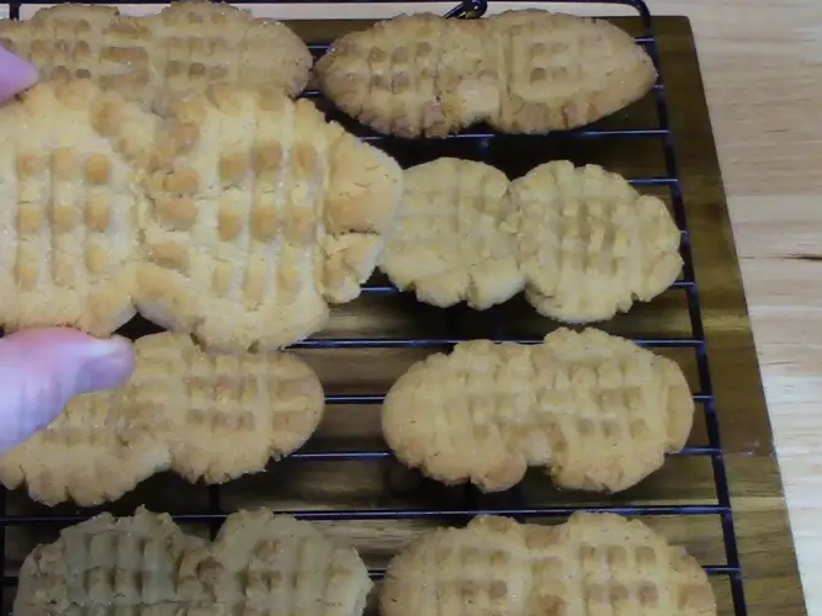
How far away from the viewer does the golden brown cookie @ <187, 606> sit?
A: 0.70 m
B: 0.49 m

B

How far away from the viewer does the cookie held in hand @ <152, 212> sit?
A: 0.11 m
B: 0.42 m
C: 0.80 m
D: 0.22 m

B

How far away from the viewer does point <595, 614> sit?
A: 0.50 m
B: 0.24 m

A

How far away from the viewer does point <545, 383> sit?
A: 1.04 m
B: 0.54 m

B

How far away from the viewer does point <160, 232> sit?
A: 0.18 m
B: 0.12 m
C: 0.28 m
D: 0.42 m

D

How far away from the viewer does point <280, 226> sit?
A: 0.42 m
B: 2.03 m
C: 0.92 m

A

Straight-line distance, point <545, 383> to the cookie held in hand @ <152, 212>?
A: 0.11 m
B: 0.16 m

B

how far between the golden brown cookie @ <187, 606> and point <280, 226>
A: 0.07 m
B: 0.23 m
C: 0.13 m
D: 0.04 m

C

